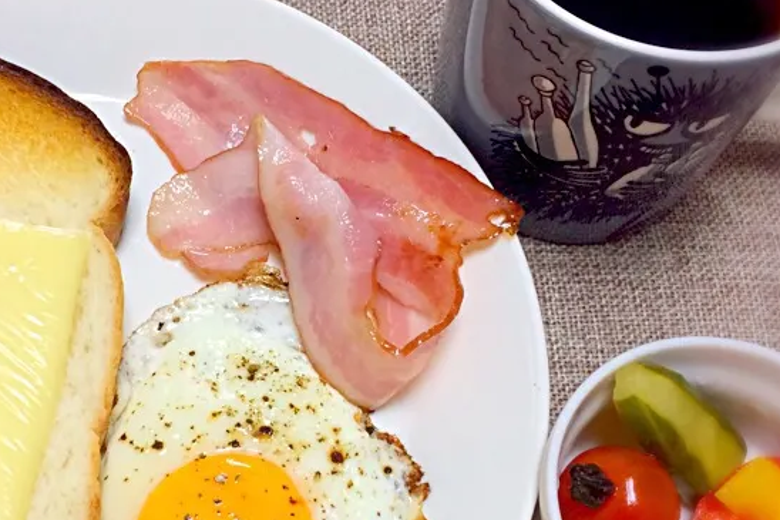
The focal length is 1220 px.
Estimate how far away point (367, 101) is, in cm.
28.9
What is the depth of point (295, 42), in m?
0.294
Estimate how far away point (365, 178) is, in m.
0.284
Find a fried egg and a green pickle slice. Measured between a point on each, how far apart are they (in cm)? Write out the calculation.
Fried egg: pixel (254, 505), depth ≈ 25.4 cm
Green pickle slice: pixel (678, 425), depth ≈ 24.9 cm
Difference in the image plane ≈ 8.8 cm
Depth difference = 25.4 - 24.9 = 0.5 cm
Distance = √(difference in the image plane² + depth difference²) = √(8.8² + 0.5²) = 8.8 cm
